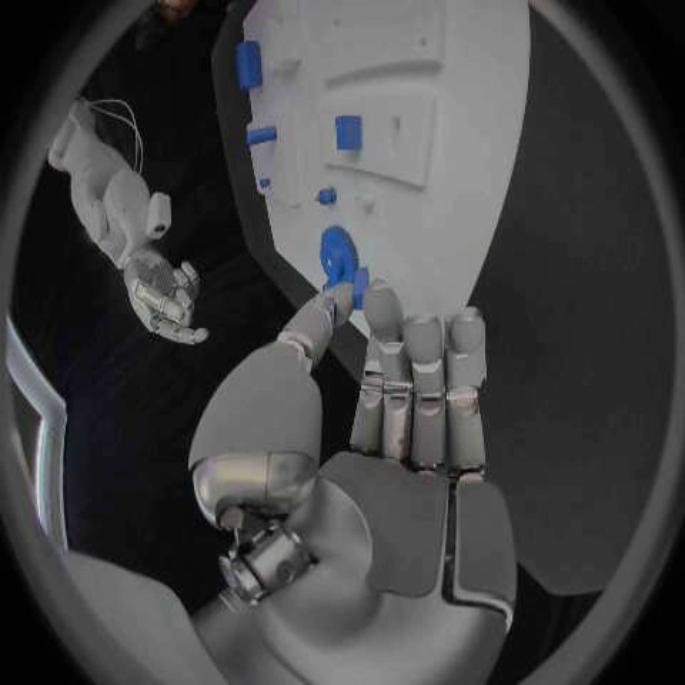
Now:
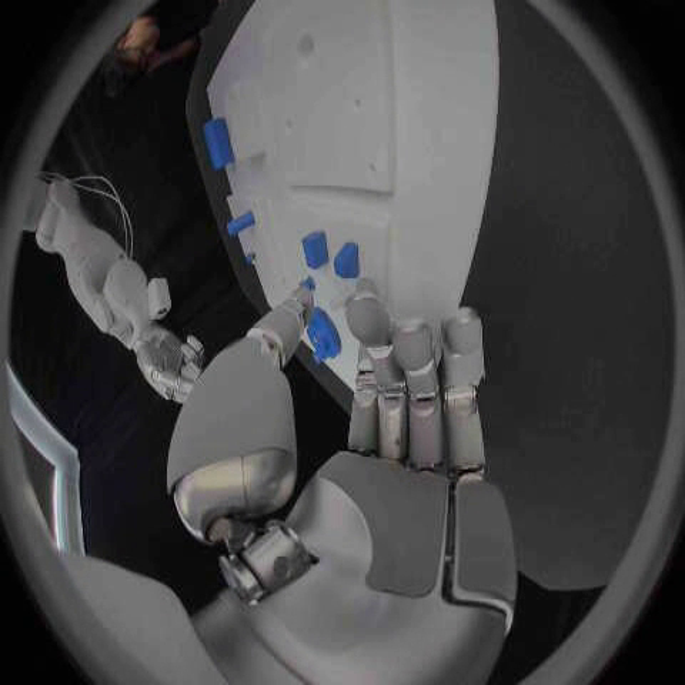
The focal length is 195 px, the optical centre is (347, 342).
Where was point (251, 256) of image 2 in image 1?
[265, 182]
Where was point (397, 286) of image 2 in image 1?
[439, 168]
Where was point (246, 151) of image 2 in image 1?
[281, 57]
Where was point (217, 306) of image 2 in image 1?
[218, 269]
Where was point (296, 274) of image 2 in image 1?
[314, 191]
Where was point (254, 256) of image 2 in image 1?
[268, 182]
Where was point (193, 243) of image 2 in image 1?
[200, 199]
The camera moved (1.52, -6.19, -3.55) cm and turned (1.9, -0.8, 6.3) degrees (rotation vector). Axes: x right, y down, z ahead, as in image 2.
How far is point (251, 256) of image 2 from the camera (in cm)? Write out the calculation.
In image 1: (265, 182)
Lens distortion: too large to triangulate
Depth by eye ≈ 29.1 cm
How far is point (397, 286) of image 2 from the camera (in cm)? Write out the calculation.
In image 1: (439, 168)
Lens distortion: too large to triangulate
Depth by eye ≈ 13.8 cm
